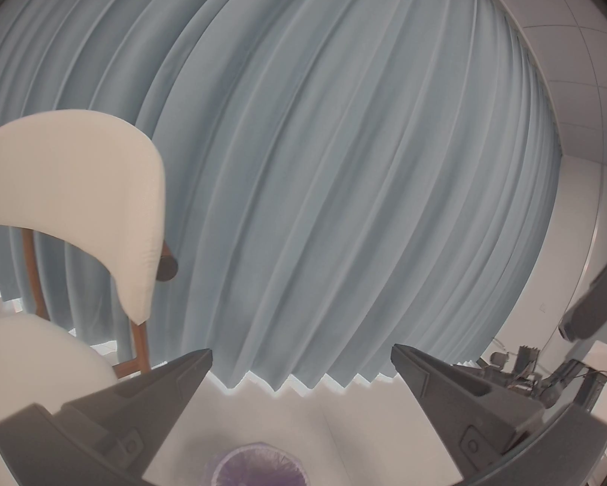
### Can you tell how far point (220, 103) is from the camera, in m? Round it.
0.39

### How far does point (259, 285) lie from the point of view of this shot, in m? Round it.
0.53

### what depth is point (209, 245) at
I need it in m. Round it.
0.42

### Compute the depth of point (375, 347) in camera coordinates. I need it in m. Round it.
0.77

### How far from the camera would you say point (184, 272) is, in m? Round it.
0.48

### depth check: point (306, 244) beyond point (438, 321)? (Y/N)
N

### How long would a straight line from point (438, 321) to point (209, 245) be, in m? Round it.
1.17

